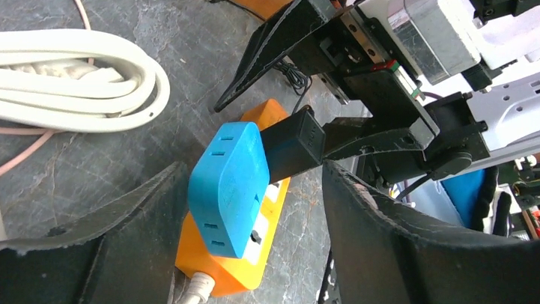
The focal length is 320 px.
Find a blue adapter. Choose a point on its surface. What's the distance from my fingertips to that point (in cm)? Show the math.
Where the fingertips would meet: pixel (253, 169), depth ≈ 14.9 cm
Blue adapter: pixel (230, 177), depth ≈ 15.7 cm
Ahead = object depth − fingertip depth = 15.7 − 14.9 = 0.8 cm
Right of the fingertips ≈ -1.2 cm
Down from the fingertips ≈ 0.5 cm
Distance = √(ahead² + right² + down²) = √(0.8² + (-1.2)² + 0.5²) = 1.5 cm
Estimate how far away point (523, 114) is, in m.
0.349
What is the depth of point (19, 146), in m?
0.153
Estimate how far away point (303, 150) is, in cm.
19.5
